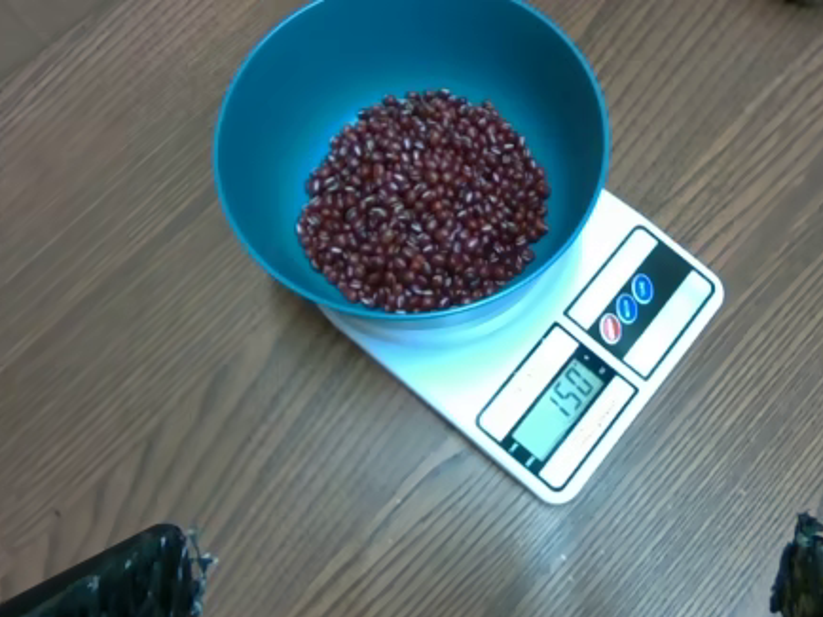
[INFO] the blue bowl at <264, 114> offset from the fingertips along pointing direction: 230 millimeters
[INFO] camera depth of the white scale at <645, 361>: 319 millimeters
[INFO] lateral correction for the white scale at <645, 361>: right
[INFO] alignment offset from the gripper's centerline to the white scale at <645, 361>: 78 millimeters right; 76 millimeters down
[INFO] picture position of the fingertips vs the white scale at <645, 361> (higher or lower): lower
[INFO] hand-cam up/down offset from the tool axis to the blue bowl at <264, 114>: 43 millimeters up
